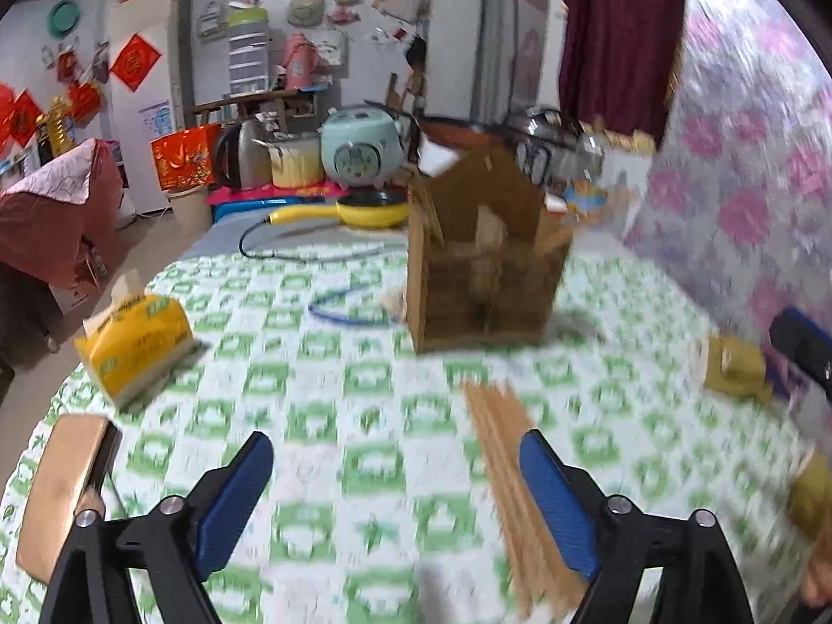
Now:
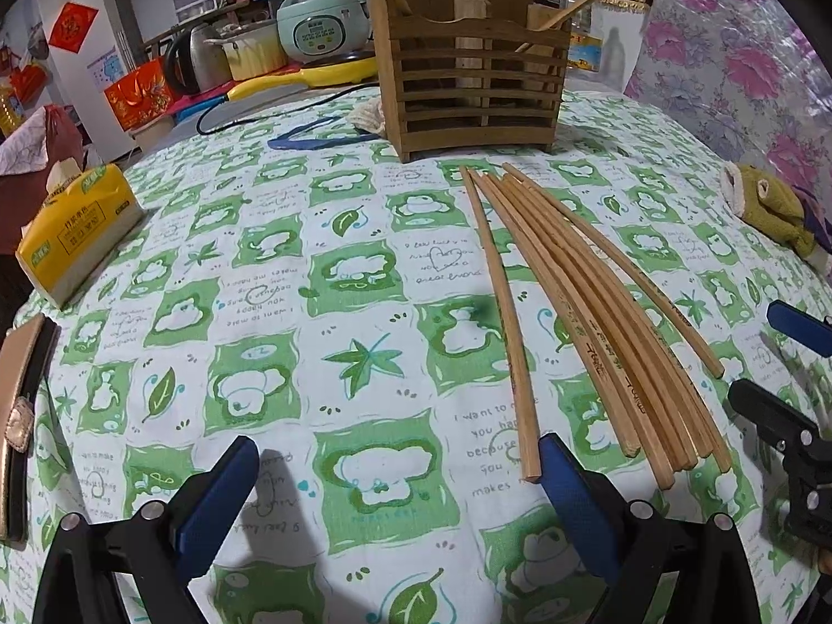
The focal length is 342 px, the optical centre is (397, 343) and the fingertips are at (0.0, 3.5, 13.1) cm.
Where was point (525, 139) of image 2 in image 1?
[518, 336]
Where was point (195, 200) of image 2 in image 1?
[246, 354]
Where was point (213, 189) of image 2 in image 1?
[261, 348]
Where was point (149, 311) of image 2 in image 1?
[214, 455]
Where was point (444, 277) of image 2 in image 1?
[434, 477]
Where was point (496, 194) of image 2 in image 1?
[482, 406]
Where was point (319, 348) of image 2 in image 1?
[349, 518]
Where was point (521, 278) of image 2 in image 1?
[485, 482]
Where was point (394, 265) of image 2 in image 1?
[402, 465]
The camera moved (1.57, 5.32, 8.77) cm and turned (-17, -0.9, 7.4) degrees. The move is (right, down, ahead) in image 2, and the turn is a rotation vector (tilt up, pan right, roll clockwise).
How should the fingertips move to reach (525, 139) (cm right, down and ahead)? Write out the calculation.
Match in image 1: (518, 336)
Lens distortion: too large to triangulate
Estimated depth: about 23.7 cm
Right of the camera: about 10.8 cm
Down from the camera: about -17.2 cm
Offset = (right, down, depth) - fingertips = (10.8, -17.2, 23.7) - (0.0, 3.5, 13.1) = (10.8, -20.7, 10.6) cm
Would the fingertips close on that exact spot? no
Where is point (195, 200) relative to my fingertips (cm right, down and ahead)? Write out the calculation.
Match in image 1: (246, 354)
Lens distortion: too large to triangulate
Estimated depth: about 22.9 cm
Right of the camera: about -16.7 cm
Down from the camera: about -11.8 cm
Offset = (right, down, depth) - fingertips = (-16.7, -11.8, 22.9) - (0.0, 3.5, 13.1) = (-16.7, -15.3, 9.8) cm
Would the fingertips close on that exact spot? no
